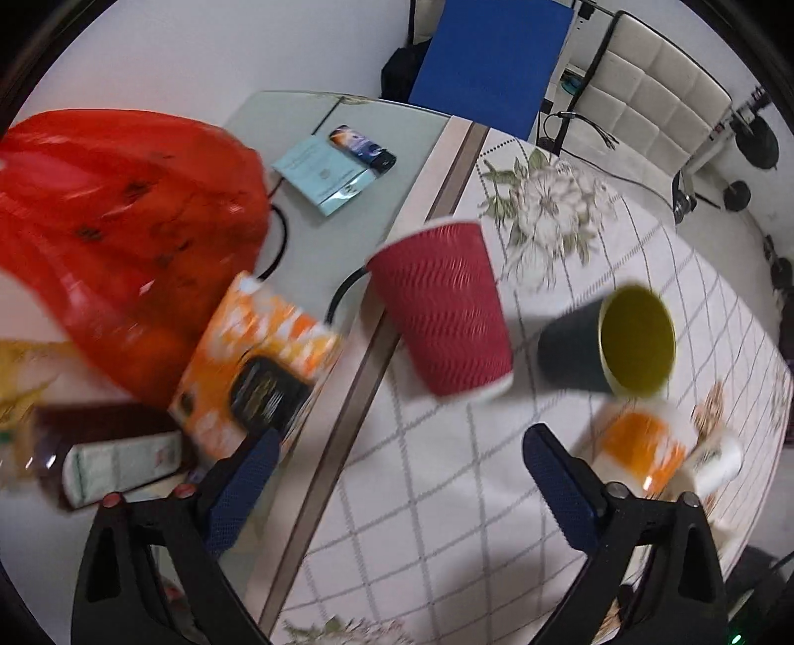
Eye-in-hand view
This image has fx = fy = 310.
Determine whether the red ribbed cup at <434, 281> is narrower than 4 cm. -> Nope.
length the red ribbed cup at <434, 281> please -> 10.1 cm.
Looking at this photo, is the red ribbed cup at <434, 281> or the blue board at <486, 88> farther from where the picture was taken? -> The blue board.
